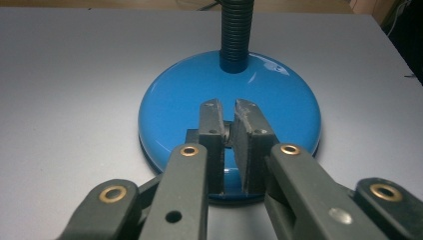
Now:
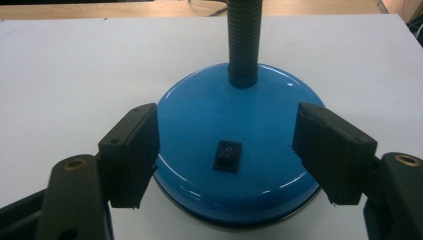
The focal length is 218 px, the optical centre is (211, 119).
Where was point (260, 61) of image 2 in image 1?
[250, 50]
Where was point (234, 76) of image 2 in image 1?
[226, 63]
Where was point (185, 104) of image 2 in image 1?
[177, 86]
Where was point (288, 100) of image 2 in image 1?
[277, 84]
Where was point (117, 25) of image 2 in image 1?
[104, 14]
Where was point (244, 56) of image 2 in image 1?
[236, 40]
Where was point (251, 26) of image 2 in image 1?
[244, 10]
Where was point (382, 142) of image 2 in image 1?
[360, 124]
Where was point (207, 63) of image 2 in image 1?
[196, 52]
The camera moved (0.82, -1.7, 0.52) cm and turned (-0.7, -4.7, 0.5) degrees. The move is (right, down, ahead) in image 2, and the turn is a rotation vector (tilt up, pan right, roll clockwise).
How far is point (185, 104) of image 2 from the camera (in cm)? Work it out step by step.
In image 1: (177, 86)
Lens distortion: small
With the camera's turn undone = (177, 86) rotated by (0.7, 4.7, -0.5) degrees = (195, 84)
Disparity in y = 84 - 104 = -20 px
Pixels from centre = 84 - 119 = -35 px
Depth = (focal length × move down - pixels from centre × move ahead) / disparity = (218 × (-1.7) - (-35) × 0.52) / (-20) = (-370.6 - (-18.2)) / (-20) = -352.4 / (-20) = 17.6 cm
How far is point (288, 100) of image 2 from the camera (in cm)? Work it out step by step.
In image 1: (277, 84)
Lens distortion: small
With the camera's turn undone = (277, 84) rotated by (0.7, 4.7, -0.5) degrees = (297, 80)
Disparity in y = 80 - 100 = -20 px
Pixels from centre = 80 - 119 = -39 px
Depth = (focal length × move down - pixels from centre × move ahead) / disparity = (218 × (-1.7) - (-39) × 0.52) / (-20) = (-370.6 - (-20.28)) / (-20) = -350.32 / (-20) = 17.5 cm
